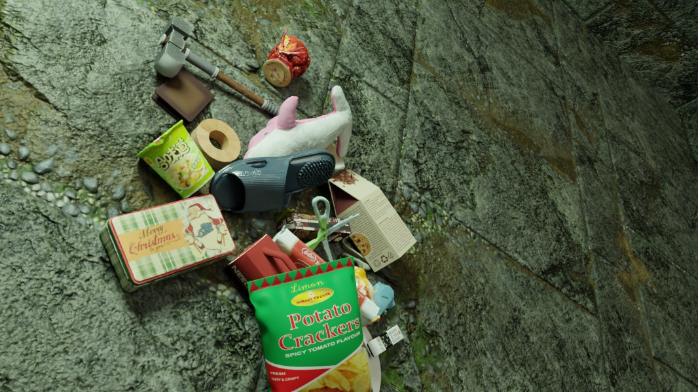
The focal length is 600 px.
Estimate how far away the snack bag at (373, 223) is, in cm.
124.3
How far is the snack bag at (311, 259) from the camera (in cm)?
106.7
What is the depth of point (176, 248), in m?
0.940
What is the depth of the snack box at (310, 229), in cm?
116.0
